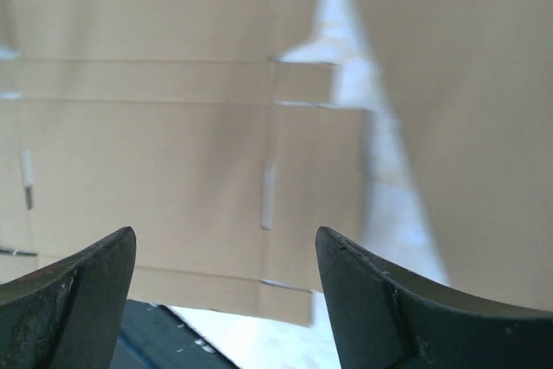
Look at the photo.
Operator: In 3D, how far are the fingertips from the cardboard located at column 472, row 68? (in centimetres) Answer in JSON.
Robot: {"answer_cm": 16}
